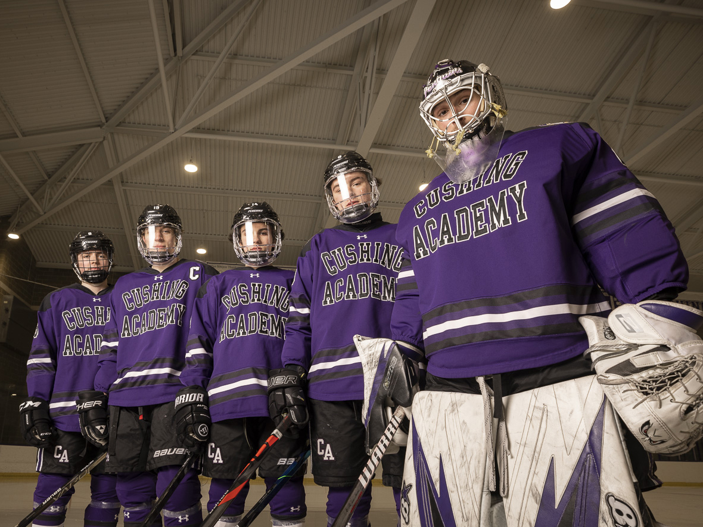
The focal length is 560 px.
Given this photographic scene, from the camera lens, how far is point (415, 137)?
837 centimetres

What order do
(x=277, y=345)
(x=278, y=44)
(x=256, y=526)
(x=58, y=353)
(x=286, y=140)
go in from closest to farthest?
(x=277, y=345)
(x=58, y=353)
(x=256, y=526)
(x=278, y=44)
(x=286, y=140)

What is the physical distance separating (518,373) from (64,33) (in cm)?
657

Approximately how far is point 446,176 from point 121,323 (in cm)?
213

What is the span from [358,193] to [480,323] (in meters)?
1.29

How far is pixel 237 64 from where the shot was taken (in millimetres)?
6960

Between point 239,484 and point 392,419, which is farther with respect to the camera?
point 239,484

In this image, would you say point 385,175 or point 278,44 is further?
point 385,175

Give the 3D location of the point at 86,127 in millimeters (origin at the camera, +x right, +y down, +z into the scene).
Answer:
(-3785, -1949, 7589)

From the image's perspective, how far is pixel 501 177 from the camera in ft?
4.46

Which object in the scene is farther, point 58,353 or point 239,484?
point 58,353

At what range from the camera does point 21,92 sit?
6552 mm

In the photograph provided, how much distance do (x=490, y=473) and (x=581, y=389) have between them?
0.25m

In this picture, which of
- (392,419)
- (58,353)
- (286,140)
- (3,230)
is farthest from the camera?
(3,230)

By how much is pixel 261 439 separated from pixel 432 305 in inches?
57.0

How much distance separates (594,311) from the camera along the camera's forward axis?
50.0 inches

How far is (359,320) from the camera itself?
2.19 metres

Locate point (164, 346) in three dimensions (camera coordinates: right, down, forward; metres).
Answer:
(-0.94, 0.42, 2.72)

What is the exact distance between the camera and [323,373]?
2.17 m

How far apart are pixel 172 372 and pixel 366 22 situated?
13.9ft

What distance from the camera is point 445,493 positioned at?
1242 millimetres

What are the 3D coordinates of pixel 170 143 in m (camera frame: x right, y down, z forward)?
(-2.76, -1.83, 8.27)

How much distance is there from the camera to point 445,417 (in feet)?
4.25
